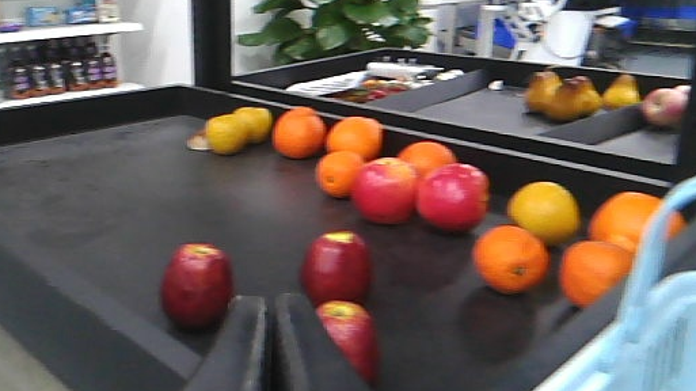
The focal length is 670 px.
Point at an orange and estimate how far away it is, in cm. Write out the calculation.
Pixel: (510, 259)
Edges: (491, 228), (530, 287)
Size in pixels = √((530 − 491)² + (287 − 228)²) = 71 px
Actual size ≈ 7.3 cm
Depth = focal length × actual size / size in pixels = 670 × 7.3 / 71 = 68.9 cm
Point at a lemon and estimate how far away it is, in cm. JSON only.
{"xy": [542, 207], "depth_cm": 82.0}
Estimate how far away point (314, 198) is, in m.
1.034
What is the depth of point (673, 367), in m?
0.442
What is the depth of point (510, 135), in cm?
112.0
